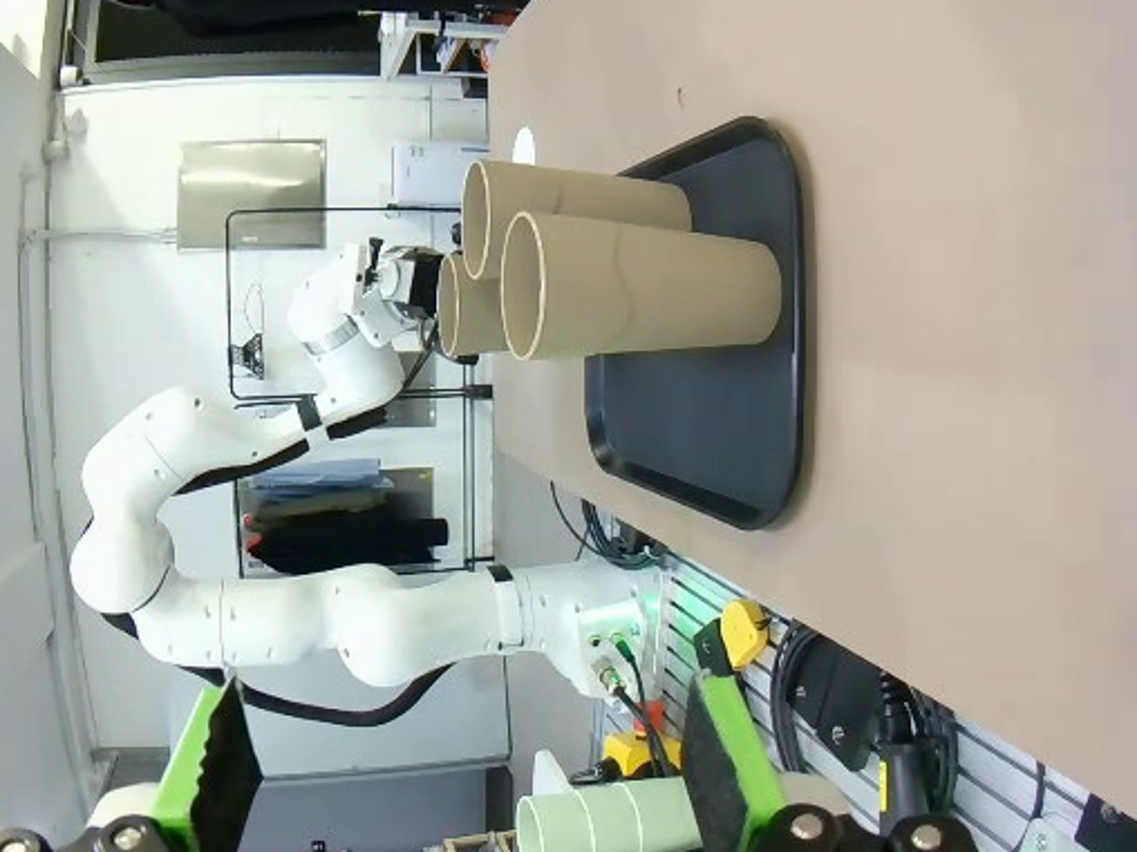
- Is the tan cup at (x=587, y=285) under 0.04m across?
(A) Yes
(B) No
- (B)
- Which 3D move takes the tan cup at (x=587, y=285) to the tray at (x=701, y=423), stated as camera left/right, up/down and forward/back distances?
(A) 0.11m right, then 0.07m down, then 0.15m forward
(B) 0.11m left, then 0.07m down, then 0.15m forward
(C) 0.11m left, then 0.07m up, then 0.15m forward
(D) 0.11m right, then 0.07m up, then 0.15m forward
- (A)
